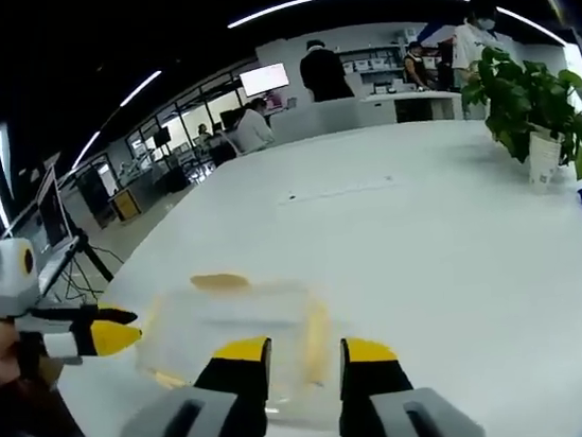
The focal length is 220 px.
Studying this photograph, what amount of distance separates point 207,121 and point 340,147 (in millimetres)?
4876

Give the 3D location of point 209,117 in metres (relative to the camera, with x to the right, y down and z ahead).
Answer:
(-1.886, -2.335, 4.527)

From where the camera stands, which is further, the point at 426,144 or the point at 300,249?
the point at 426,144

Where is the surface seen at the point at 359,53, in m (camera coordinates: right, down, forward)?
(1.259, -3.209, 3.295)

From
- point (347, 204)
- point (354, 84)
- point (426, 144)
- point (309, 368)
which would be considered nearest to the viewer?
point (309, 368)

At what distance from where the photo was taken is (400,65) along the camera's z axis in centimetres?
316.9

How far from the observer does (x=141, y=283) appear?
38.5cm

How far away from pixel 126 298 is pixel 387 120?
2.764 meters

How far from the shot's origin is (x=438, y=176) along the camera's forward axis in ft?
1.263

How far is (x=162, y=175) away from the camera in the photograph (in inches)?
160.30

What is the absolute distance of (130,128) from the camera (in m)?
4.379

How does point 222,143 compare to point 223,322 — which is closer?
point 223,322

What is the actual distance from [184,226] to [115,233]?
4.169 metres

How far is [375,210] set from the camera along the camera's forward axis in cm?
35.1

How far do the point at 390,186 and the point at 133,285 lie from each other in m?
0.586

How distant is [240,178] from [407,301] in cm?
67.2

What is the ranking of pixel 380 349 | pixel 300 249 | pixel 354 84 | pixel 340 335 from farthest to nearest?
pixel 354 84 > pixel 300 249 > pixel 340 335 > pixel 380 349

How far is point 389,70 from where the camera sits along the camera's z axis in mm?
3297

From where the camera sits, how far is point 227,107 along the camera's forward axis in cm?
447.5

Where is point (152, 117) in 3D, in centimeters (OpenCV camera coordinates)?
(-344.3, -253.6, 434.0)

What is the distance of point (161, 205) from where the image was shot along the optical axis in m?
3.512

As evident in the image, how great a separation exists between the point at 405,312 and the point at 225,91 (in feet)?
17.391

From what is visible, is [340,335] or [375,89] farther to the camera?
[375,89]
